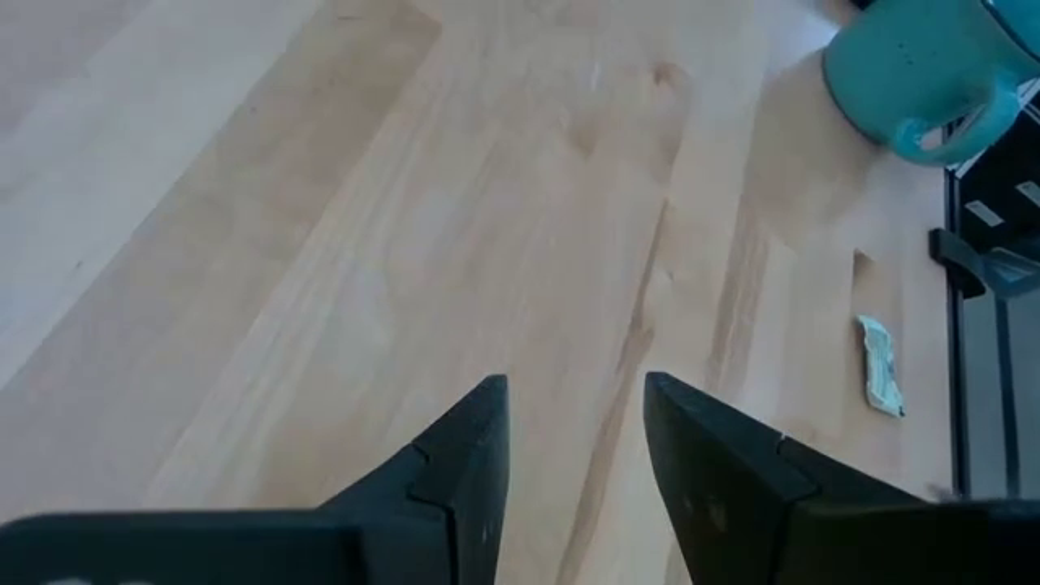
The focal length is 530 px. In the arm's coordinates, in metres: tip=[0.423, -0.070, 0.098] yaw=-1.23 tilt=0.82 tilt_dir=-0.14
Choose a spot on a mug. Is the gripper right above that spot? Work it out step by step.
Mug: pixel (910, 73)
Where the gripper would land: (434, 435)
Offset right in the image ≈ 0.283 m
Offset up in the image ≈ 0.232 m
Image right, in the arm's axes = (cos(yaw), sin(yaw)) = (cos(-1.23), sin(-1.23)) = (0.334, -0.942)
Image up, in the arm's axes = (-sin(yaw), cos(yaw)) = (0.942, 0.334)
Move = offset right * image right + offset up * image up = 0.283 * (0.334, -0.942) + 0.232 * (0.942, 0.334) = (0.313, -0.189) m
Goal = tip + move = (0.423, -0.070) + (0.313, -0.189) = (0.736, -0.259) m
Length of the move = sqrt(0.313^2 + (-0.189)^2) = 0.366 m
Lined up (within 0.02 m)? 0.366 >= 0.02, so no
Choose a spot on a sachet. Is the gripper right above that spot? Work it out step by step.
Sachet: pixel (881, 361)
Where the gripper would land: (434, 435)
Offset right in the image ≈ 0.260 m
Offset up in the image ≈ 0.051 m
Image right, in the arm's axes = (cos(yaw), sin(yaw)) = (cos(-1.23), sin(-1.23)) = (0.334, -0.942)
Image up, in the arm's axes = (-sin(yaw), cos(yaw)) = (0.942, 0.334)
Move = offset right * image right + offset up * image up = 0.260 * (0.334, -0.942) + 0.051 * (0.942, 0.334) = (0.135, -0.228) m
Goal = tip + move = (0.423, -0.070) + (0.135, -0.228) = (0.558, -0.298) m
Length of the move = sqrt(0.135^2 + (-0.228)^2) = 0.265 m
Lined up (within 0.02 m)? 0.265 >= 0.02, so no
